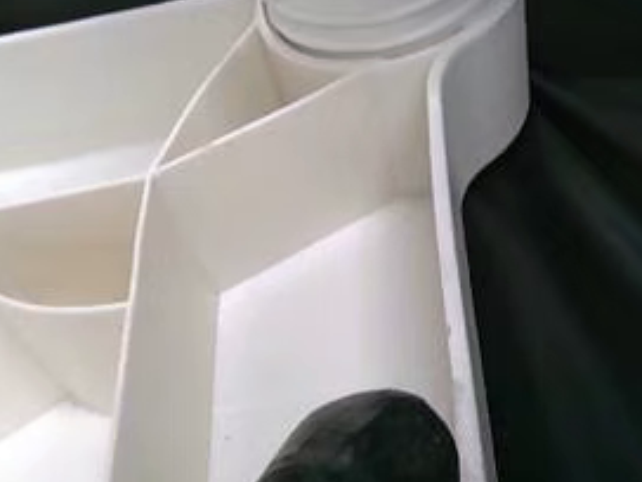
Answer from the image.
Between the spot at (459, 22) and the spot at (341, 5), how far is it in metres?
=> 0.025 m.
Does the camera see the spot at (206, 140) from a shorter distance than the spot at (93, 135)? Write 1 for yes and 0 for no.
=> 1
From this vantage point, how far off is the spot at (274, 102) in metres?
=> 0.243 m.
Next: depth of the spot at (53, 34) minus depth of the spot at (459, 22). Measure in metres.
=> 0.052 m.
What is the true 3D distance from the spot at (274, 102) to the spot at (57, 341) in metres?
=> 0.078 m.
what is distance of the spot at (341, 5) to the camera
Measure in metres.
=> 0.212 m.
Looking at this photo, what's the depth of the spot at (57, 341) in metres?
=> 0.205 m.
